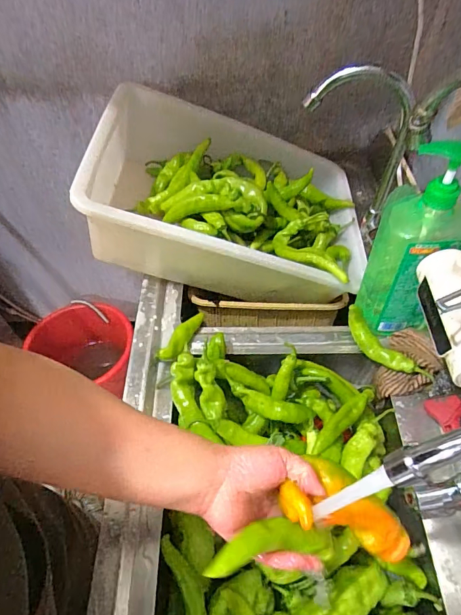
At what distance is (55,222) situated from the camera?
1.153 meters

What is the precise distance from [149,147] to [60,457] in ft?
2.169

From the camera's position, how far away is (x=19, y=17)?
2.648 feet

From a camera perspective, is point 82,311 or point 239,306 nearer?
point 239,306

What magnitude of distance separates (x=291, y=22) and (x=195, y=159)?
10.58 inches

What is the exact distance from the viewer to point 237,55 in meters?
0.728

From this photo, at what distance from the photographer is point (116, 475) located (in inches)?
12.69

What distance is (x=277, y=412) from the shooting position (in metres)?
0.543

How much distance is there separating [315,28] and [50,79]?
1.862 ft

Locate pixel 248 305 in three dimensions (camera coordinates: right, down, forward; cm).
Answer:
(3.1, -0.3, 70.4)

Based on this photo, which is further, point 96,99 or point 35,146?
point 35,146

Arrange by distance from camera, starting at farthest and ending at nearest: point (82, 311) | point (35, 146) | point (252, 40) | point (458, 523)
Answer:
point (82, 311), point (35, 146), point (252, 40), point (458, 523)

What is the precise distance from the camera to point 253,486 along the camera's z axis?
0.346 metres

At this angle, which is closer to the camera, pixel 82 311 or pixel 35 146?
pixel 35 146

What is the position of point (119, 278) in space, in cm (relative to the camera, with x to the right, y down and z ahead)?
(-35.1, -9.2, 127.8)

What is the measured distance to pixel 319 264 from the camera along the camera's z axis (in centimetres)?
62.9

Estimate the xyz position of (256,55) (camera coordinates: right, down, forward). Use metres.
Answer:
(0.047, -0.448, 0.719)

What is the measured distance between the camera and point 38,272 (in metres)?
1.269

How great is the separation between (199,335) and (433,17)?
0.649 meters

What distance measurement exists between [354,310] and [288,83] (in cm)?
47.5

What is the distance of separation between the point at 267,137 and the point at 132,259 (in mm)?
411

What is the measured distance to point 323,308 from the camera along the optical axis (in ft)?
2.267

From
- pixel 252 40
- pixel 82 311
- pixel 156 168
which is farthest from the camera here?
pixel 82 311
